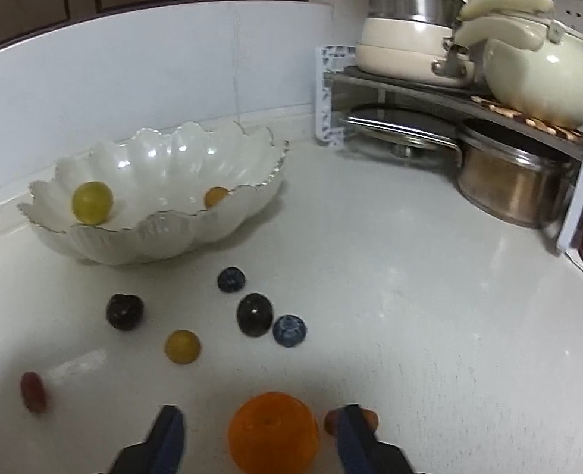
[INFO] the spot at pixel (330,215) distance from lens: 394 millimetres.
[INFO] closer: the spot at pixel (2,240) or the spot at pixel (340,4): The spot at pixel (2,240).
[INFO] depth at the spot at pixel (304,434): 151 millimetres.
[INFO] measured distance the spot at pixel (340,4) to the spot at pixel (304,434): 650 millimetres.
[INFO] depth of the spot at pixel (573,379): 205 millimetres.
[INFO] the spot at pixel (50,61) distance from viewpoint: 361 millimetres.
[INFO] the spot at pixel (170,218) depth from viewpoint: 252 millimetres.
